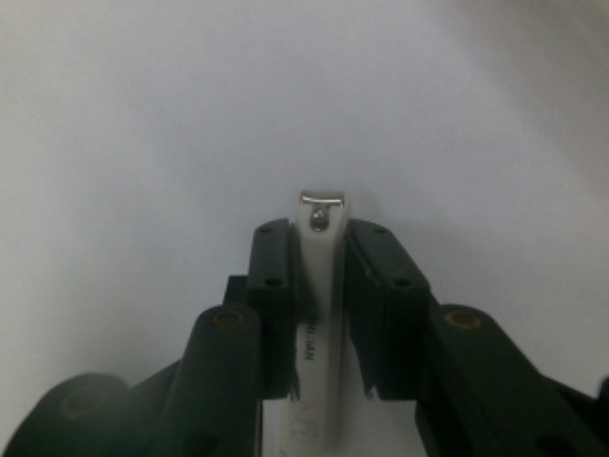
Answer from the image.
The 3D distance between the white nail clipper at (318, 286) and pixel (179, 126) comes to 6 cm.
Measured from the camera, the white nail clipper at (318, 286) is 9 cm away.
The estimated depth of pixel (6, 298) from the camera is 13 cm.
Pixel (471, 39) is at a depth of 11 cm.
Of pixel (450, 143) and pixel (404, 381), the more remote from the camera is pixel (450, 143).
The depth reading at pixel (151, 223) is 12 cm.
